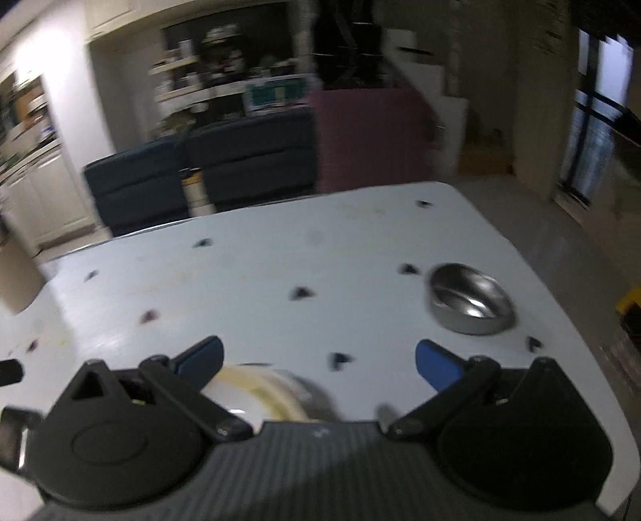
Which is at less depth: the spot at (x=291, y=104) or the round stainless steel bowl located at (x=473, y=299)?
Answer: the round stainless steel bowl located at (x=473, y=299)
